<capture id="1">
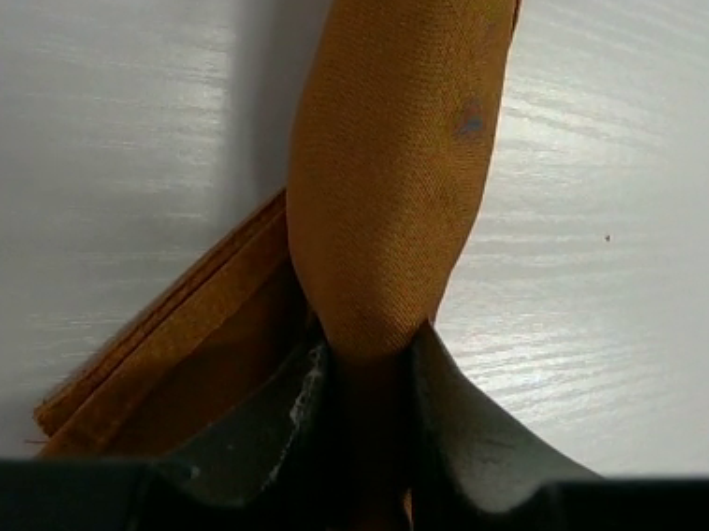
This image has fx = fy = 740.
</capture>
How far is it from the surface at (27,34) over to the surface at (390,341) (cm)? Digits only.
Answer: 7.8
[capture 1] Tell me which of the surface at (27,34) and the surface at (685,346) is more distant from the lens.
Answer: surface at (685,346)
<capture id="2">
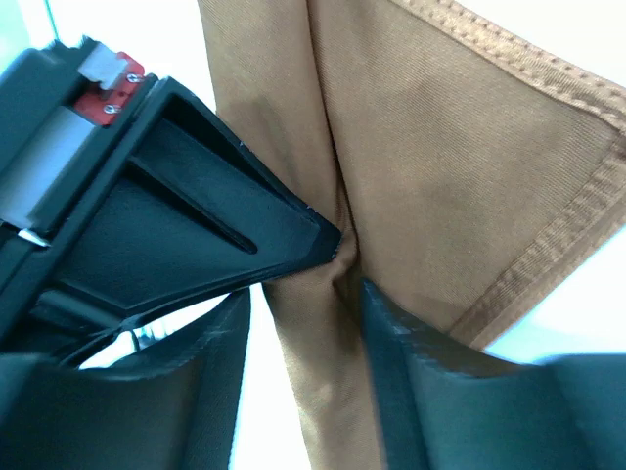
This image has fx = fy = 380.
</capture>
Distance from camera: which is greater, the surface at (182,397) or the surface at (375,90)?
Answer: surface at (375,90)
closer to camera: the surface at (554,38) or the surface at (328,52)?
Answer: surface at (554,38)
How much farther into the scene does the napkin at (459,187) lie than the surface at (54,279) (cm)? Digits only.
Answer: 3.0
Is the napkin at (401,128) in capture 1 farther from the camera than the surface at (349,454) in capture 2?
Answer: No.
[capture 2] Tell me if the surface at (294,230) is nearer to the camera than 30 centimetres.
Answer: Yes.
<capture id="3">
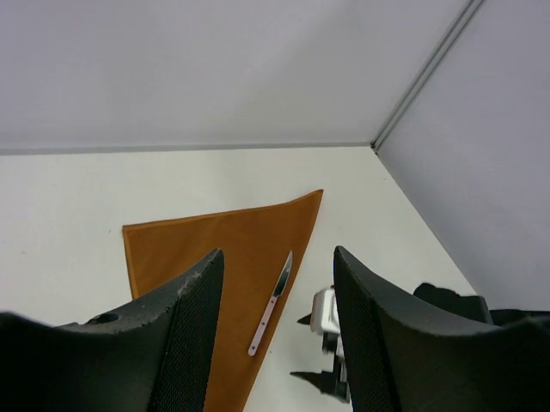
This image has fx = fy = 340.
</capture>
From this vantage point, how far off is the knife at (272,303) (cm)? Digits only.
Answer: 62.2
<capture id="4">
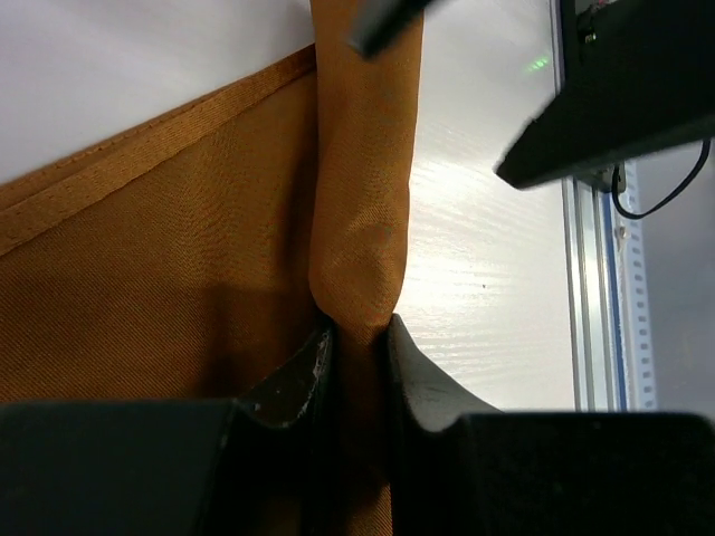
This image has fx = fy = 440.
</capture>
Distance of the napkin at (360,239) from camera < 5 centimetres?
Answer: No.
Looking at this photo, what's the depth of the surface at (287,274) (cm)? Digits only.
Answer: 14.4
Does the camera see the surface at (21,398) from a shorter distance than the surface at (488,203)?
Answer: Yes.
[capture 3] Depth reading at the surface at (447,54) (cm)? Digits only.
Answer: 88.8
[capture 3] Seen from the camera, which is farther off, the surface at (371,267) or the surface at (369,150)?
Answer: surface at (369,150)
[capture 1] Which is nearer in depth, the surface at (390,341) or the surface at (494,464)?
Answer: surface at (494,464)
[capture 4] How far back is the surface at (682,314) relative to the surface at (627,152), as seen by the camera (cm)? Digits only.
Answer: 31.4
